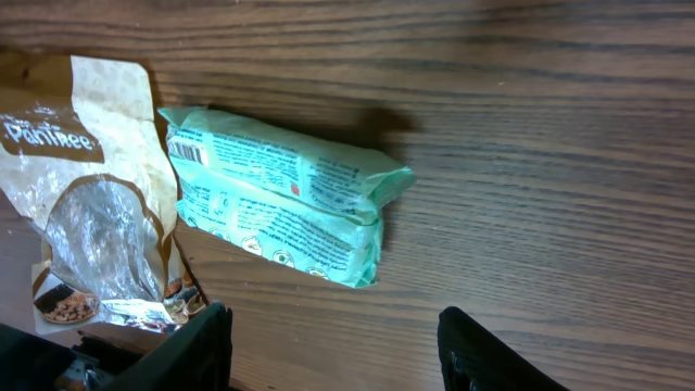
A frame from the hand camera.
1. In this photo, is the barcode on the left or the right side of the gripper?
left
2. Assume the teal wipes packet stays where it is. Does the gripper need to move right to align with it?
no
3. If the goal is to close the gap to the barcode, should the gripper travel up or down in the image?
up
